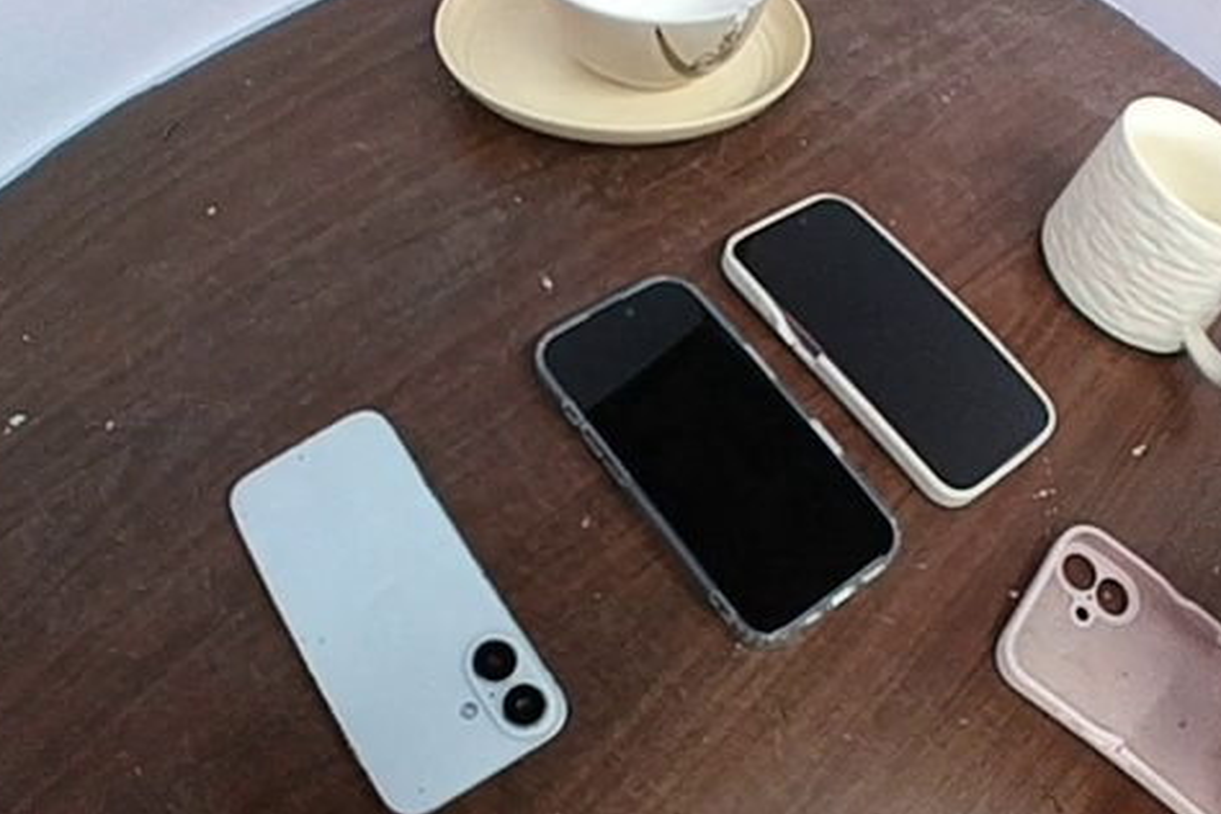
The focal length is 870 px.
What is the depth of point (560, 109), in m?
0.40
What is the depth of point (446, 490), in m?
0.32
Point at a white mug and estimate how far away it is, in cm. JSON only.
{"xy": [1168, 217], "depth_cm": 30.6}
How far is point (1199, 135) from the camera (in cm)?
33.1
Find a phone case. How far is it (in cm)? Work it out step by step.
Location: (382, 596)
Opposite edges: (306, 663), (474, 562)
Size in the image = sqrt((474 - 306)^2 + (663 - 562)^2) = 196 px
True size: about 6.9 cm
Distance = focal length * true size / size in the image = 870 * 6.9 / 196 = 30.6 cm
